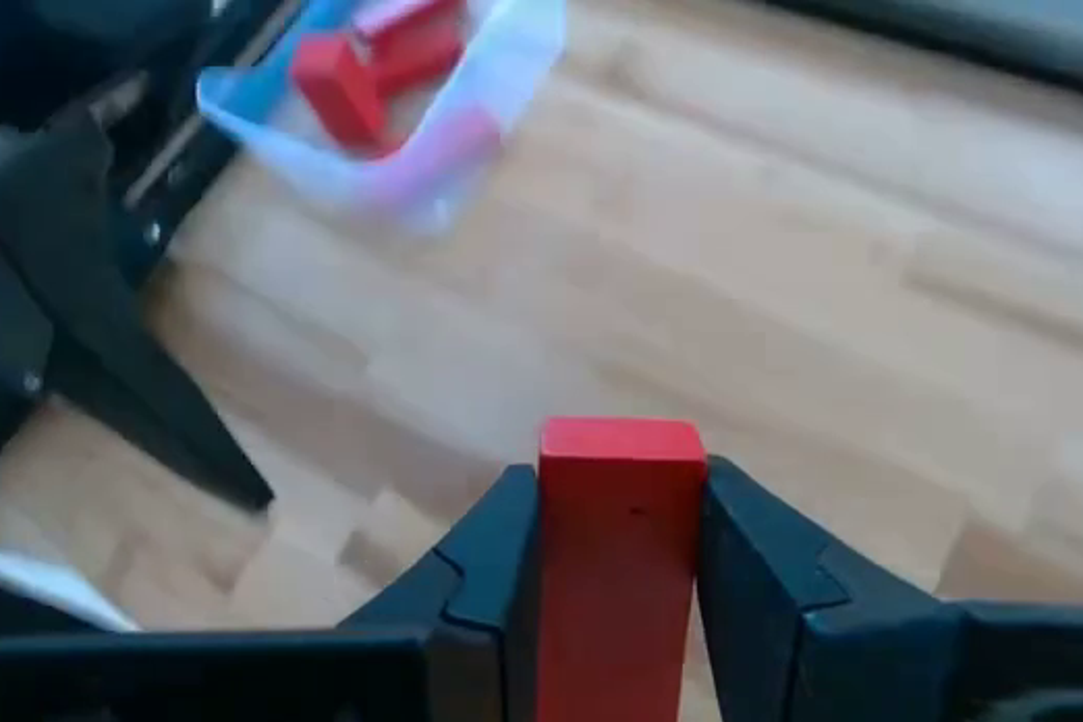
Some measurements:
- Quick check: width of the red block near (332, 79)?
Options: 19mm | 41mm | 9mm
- 41mm
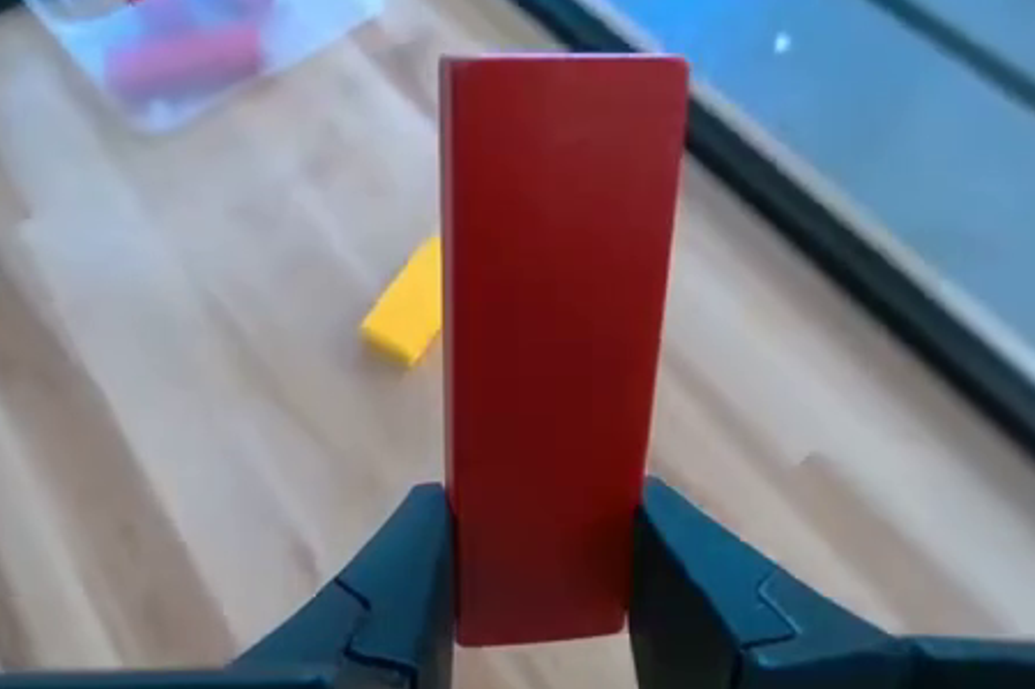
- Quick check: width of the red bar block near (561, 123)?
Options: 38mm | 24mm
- 24mm
